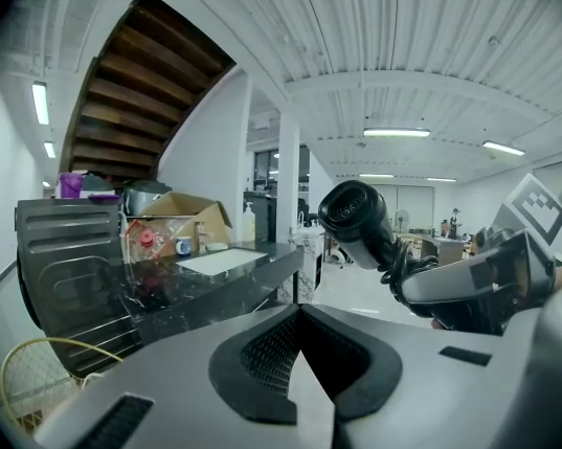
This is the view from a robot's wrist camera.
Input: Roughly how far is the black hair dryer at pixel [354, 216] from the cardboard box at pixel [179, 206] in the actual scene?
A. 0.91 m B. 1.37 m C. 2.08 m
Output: B.
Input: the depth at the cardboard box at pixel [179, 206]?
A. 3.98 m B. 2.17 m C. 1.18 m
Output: C.
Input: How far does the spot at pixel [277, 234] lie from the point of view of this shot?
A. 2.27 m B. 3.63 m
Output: A.
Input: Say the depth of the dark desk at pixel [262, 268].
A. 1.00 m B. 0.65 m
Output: B.
